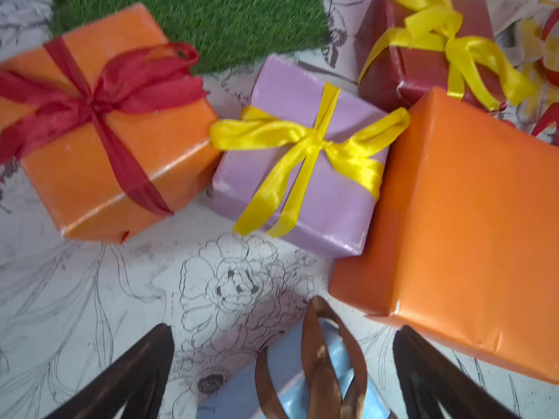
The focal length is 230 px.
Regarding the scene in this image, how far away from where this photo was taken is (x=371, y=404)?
197 mm

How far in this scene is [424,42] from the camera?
0.237 metres

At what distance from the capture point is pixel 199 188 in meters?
0.224

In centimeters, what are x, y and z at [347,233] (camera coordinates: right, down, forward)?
(5.5, 1.8, 18.8)

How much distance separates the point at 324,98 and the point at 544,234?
202mm

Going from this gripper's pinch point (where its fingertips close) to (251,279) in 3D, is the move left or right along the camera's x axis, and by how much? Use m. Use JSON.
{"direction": "left", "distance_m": 0.031}

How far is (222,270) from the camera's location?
24.2 centimetres

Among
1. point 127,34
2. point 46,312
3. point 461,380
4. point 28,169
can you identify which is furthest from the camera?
point 46,312

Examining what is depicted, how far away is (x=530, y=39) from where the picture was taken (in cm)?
35.3

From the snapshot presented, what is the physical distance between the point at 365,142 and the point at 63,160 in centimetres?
22.1

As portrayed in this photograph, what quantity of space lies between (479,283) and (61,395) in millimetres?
340

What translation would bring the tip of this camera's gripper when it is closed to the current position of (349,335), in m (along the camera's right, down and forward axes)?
(0.049, 0.038, 0.078)

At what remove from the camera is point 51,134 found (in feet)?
0.533

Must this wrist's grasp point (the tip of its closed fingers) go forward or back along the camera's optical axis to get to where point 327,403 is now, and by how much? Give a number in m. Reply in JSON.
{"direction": "forward", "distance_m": 0.046}

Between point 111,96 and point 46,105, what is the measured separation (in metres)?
0.043

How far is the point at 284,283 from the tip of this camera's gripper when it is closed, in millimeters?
155

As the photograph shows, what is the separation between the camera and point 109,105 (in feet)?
0.561

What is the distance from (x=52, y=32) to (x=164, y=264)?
25.9cm

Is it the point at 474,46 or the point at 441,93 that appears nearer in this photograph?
the point at 441,93

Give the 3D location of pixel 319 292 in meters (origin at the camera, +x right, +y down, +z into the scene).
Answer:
(0.043, 0.083, 0.253)

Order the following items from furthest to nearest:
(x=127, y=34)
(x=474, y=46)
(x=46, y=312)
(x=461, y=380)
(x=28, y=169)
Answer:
(x=474, y=46)
(x=46, y=312)
(x=127, y=34)
(x=28, y=169)
(x=461, y=380)

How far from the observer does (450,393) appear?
64 millimetres

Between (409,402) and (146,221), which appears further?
(146,221)

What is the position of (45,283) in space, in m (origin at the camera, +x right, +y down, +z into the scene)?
(-0.211, 0.063, 0.218)

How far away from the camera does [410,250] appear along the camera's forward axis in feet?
0.525

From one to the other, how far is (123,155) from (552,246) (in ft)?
1.077

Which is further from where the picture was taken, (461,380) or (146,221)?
(146,221)
